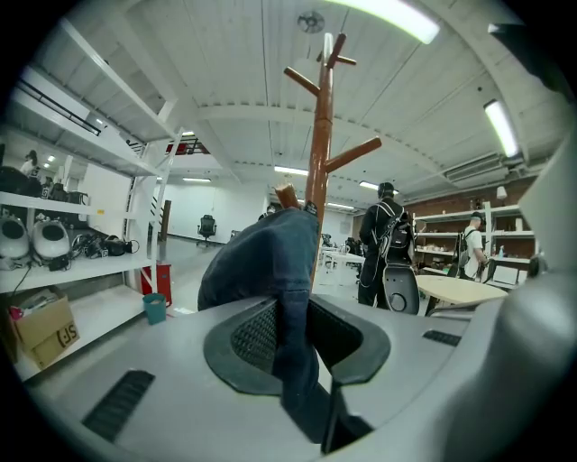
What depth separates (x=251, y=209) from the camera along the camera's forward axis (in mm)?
4453

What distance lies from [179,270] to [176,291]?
2.977 ft

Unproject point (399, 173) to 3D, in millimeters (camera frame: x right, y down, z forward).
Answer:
(2693, -1381, 2682)

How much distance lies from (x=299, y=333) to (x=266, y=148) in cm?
338.1

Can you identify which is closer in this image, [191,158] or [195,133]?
[195,133]

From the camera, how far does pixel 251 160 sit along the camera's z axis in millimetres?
3408

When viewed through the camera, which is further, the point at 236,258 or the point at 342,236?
the point at 342,236

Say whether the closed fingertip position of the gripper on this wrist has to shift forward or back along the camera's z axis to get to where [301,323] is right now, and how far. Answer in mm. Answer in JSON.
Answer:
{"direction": "back", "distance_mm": 25}

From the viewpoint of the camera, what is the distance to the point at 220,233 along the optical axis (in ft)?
14.570

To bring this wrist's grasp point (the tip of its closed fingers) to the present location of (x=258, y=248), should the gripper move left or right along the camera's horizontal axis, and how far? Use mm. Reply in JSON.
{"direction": "left", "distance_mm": 30}

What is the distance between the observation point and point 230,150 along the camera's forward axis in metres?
2.982

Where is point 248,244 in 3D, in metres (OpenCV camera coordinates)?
(-0.030, 0.011, 0.094)

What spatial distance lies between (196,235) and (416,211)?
7310 millimetres

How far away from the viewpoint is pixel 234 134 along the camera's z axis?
93.56 inches

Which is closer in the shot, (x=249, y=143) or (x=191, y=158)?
(x=249, y=143)

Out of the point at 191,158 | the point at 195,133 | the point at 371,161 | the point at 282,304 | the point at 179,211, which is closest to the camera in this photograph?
the point at 282,304

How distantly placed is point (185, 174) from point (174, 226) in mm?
1907

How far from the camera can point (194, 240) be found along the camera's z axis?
428.7 cm

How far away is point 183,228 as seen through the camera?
4169 mm

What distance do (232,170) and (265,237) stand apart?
4383mm

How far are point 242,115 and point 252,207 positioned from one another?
9.987ft

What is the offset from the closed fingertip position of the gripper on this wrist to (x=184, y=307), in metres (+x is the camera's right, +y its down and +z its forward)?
(-1.256, 0.861, 1.122)

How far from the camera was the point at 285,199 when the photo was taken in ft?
0.408

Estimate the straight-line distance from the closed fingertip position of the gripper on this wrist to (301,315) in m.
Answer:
0.026

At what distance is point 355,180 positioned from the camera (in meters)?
3.655

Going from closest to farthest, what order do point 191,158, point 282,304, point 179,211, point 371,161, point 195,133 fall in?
point 282,304 → point 195,133 → point 371,161 → point 191,158 → point 179,211

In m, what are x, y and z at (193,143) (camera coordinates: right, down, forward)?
(-3.199, -2.832, 3.482)
